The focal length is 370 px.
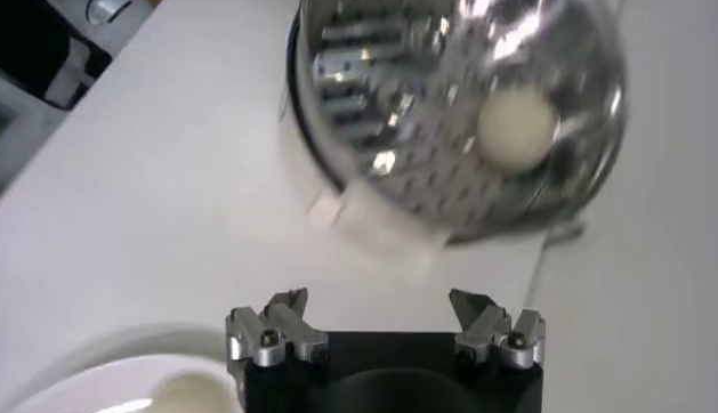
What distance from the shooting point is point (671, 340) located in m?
0.545

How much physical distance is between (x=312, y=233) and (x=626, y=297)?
470 millimetres

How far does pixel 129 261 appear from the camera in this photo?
384mm

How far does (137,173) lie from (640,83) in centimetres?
75.9

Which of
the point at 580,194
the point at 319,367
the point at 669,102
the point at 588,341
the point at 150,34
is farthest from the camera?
the point at 669,102

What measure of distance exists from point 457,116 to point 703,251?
0.559m

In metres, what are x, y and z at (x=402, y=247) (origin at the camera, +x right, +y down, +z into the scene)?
(0.031, 0.029, 0.269)

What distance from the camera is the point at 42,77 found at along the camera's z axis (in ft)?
2.580

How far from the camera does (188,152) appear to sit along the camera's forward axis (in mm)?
420

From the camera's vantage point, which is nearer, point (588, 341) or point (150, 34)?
point (150, 34)

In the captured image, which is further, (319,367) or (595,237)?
(595,237)

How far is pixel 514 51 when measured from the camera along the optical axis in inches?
15.67

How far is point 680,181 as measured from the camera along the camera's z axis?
2.008ft

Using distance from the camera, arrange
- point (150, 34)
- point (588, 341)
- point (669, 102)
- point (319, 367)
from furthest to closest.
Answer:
point (669, 102), point (588, 341), point (150, 34), point (319, 367)

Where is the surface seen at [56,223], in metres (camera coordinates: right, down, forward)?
(-0.300, 0.016, 0.370)

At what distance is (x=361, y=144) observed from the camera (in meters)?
0.324

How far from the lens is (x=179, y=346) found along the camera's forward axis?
0.384 meters

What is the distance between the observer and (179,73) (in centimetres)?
43.2

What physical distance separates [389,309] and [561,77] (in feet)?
1.066

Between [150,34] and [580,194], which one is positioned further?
[150,34]

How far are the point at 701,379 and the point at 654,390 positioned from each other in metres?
0.093

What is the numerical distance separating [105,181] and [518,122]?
418mm

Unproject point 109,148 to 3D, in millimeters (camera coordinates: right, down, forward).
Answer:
(-265, -61, 397)
